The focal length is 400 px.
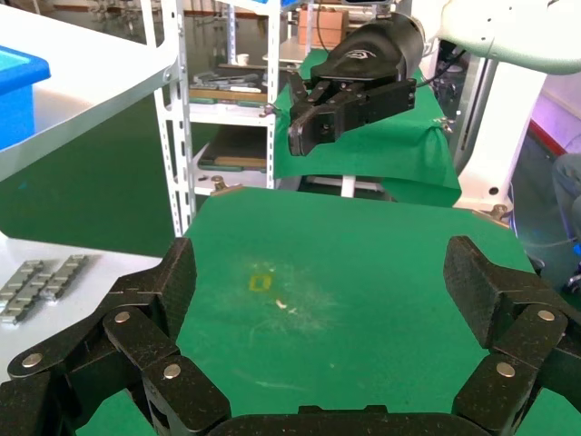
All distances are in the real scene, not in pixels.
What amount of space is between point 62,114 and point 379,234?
513 mm

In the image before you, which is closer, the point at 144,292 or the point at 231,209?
the point at 144,292

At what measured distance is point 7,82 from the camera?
311 millimetres

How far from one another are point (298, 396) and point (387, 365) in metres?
0.117

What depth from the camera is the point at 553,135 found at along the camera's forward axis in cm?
325.4

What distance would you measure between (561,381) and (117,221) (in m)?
2.207

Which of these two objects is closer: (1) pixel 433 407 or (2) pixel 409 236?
(1) pixel 433 407

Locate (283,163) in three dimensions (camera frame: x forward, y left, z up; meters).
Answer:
(1.401, 0.024, 0.191)

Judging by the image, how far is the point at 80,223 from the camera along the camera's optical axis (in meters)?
2.044

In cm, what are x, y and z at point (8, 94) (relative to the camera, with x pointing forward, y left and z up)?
(33.0, 23.6, 10.4)

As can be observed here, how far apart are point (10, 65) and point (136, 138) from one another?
9.330 feet

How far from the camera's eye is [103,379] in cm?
10.1

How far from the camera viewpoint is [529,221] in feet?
7.785

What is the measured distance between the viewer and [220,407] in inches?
3.09

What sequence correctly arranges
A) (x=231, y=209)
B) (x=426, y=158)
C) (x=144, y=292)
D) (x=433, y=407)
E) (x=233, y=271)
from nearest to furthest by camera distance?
(x=144, y=292) → (x=433, y=407) → (x=233, y=271) → (x=231, y=209) → (x=426, y=158)

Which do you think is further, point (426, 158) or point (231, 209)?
point (426, 158)

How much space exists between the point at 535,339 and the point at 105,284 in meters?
0.747

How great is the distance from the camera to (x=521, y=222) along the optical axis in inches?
92.27

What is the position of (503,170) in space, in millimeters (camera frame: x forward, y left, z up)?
(1917, -1038, 232)

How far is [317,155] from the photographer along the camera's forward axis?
137.6 centimetres

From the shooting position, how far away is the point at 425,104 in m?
1.416

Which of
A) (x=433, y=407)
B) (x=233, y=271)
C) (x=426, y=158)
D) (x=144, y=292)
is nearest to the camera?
(x=144, y=292)

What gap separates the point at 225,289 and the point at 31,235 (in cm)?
181.8
